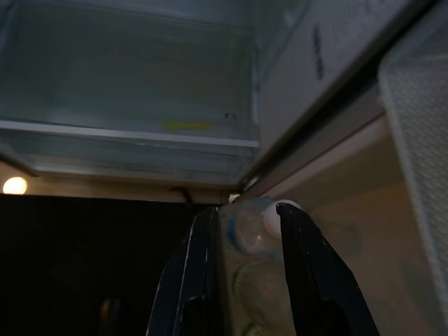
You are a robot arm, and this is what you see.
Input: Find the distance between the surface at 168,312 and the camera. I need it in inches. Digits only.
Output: 2.5
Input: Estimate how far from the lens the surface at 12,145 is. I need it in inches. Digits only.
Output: 20.5
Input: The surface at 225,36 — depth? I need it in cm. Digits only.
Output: 58.4
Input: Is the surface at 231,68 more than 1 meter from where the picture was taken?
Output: No.
